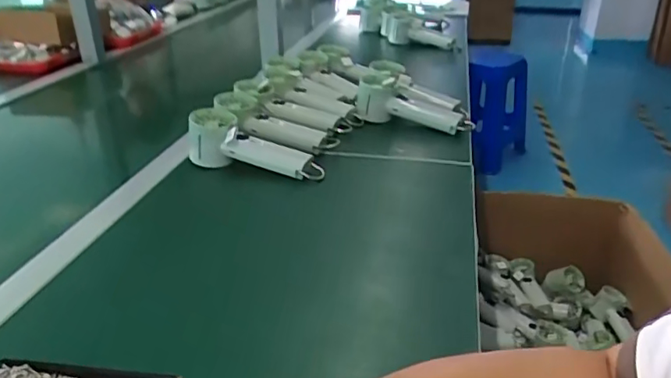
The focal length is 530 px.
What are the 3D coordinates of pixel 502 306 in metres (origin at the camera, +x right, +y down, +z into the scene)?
(0.389, 0.273, 1.235)

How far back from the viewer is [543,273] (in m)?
1.37

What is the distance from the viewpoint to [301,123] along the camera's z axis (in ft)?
2.64

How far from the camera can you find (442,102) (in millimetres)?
852

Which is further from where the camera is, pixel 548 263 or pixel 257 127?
pixel 548 263

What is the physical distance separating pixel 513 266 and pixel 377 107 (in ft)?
2.44

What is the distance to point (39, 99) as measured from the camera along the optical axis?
1.29 m

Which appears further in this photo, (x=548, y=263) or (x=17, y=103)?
(x=548, y=263)

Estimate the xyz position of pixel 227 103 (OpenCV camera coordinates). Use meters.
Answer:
(-0.157, -0.124, 0.772)

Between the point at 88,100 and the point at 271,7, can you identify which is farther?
the point at 88,100

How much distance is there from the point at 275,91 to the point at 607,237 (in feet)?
3.21

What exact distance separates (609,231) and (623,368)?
3.806 ft

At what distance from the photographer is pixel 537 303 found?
1.25 m

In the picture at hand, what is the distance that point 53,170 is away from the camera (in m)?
1.41

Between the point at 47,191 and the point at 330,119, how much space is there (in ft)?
3.24

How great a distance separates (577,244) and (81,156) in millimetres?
1315

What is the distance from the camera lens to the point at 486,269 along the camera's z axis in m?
1.29

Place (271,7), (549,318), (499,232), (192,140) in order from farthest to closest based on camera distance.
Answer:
(499,232) > (549,318) > (271,7) > (192,140)

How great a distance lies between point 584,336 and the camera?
1.23 meters

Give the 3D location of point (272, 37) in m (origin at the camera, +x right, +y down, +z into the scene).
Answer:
(-0.131, -0.314, 1.107)

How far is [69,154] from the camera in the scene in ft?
4.58

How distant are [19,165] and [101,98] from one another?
289 mm

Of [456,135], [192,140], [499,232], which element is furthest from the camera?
[499,232]
